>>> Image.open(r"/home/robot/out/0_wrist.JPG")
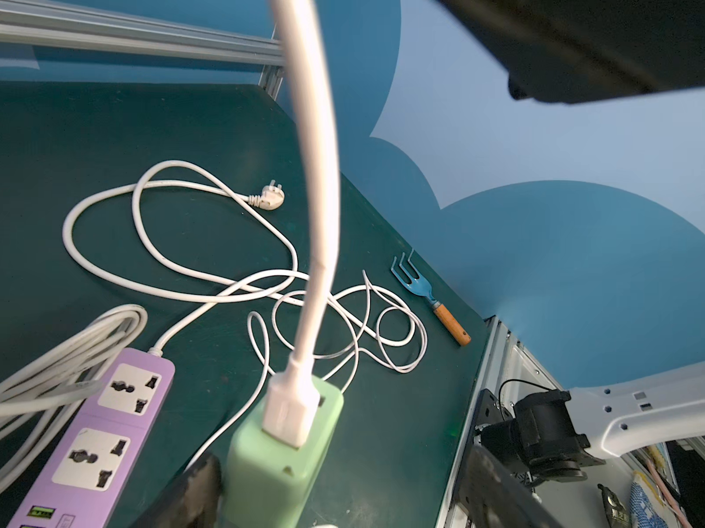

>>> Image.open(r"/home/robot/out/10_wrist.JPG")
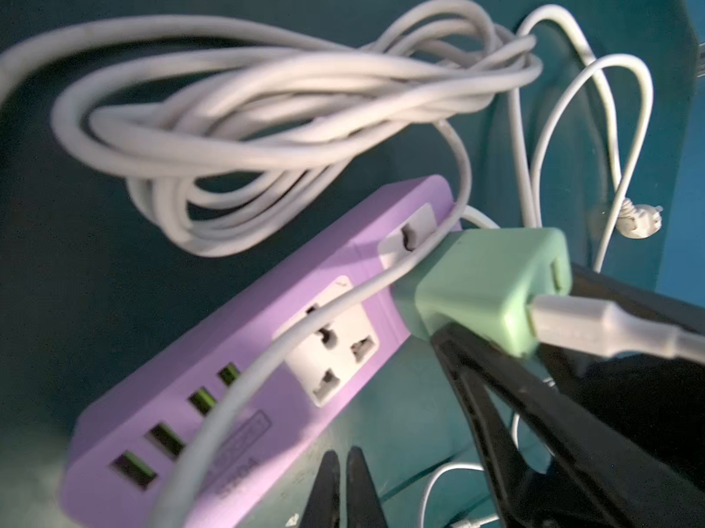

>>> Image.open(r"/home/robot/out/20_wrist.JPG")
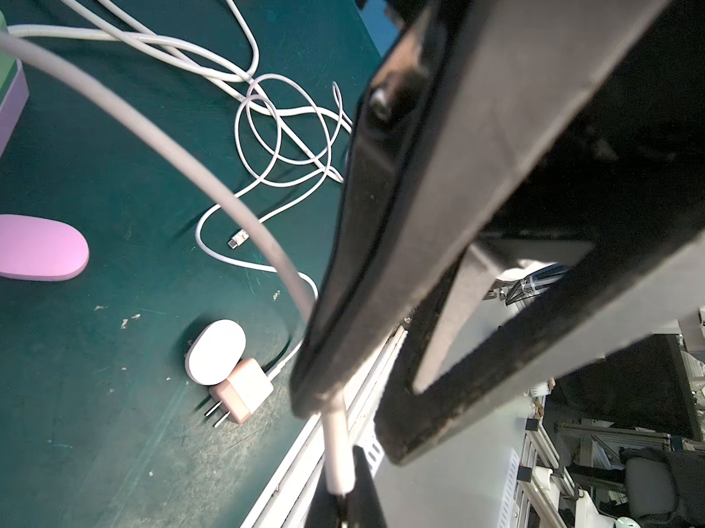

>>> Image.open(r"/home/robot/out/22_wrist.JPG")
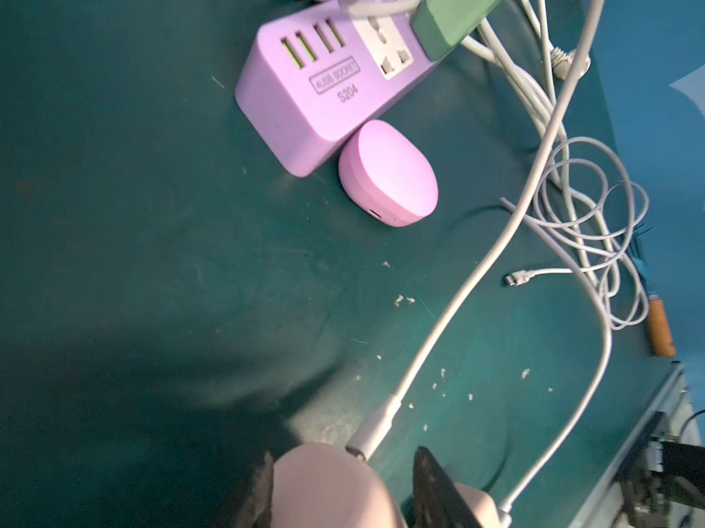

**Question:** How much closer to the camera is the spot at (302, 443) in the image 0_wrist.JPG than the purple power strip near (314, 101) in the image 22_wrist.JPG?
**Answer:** 5.0cm.

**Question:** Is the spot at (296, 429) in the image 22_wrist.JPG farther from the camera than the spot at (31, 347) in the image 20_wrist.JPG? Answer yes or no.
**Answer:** No.

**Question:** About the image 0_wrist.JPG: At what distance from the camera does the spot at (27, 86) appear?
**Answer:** 35.5cm.

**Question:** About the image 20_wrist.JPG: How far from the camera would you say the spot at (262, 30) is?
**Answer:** 41.2cm.

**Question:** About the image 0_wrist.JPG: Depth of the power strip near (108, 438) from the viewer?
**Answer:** 20.2cm.

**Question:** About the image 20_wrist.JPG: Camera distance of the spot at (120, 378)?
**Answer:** 23.0cm.

